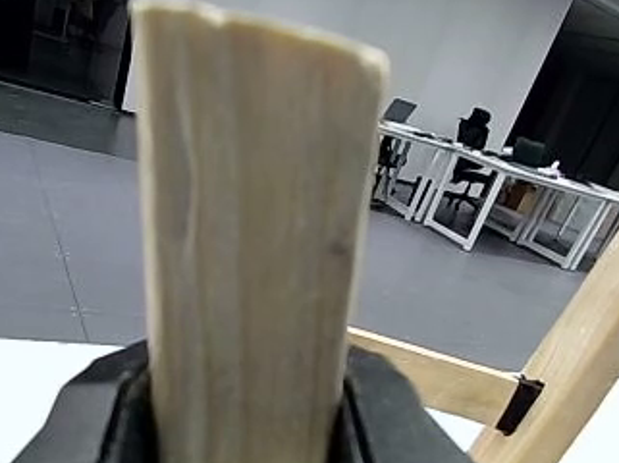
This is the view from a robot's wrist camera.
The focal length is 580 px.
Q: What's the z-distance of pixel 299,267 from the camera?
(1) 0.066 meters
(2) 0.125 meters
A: (1) 0.066 meters
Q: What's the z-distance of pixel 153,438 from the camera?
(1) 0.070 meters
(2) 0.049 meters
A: (1) 0.070 meters
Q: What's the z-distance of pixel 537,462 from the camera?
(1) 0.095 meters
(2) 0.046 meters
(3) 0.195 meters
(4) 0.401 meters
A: (3) 0.195 meters
